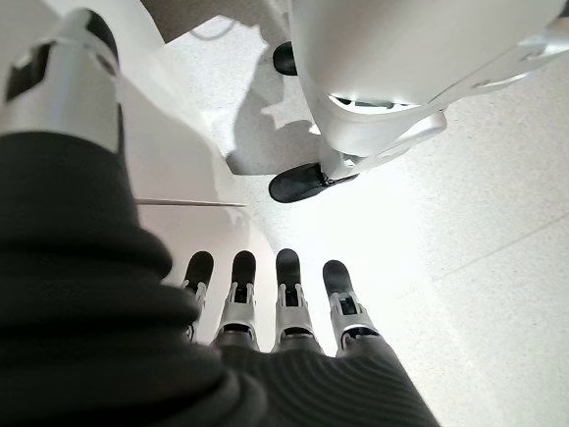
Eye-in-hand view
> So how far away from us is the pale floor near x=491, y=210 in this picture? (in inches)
26.6 in.
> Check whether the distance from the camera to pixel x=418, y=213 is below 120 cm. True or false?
True.
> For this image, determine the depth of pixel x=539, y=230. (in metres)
0.682 m.
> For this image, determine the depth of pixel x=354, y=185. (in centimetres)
65.4 cm.
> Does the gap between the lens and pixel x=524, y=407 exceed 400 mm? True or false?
True.
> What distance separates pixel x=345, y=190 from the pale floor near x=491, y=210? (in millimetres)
289 mm.
